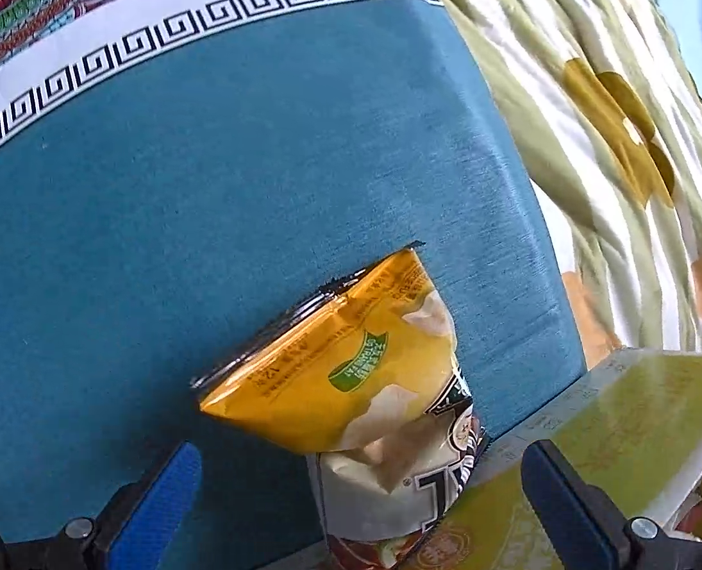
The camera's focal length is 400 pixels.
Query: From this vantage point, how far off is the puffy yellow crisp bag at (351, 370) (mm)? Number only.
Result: 106
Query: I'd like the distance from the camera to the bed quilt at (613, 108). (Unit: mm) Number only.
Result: 455
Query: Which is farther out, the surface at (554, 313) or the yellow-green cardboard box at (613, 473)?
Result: surface at (554, 313)
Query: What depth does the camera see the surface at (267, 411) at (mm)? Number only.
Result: 97
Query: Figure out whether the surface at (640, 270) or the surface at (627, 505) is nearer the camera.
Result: surface at (627, 505)
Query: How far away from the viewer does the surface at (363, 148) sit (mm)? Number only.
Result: 179
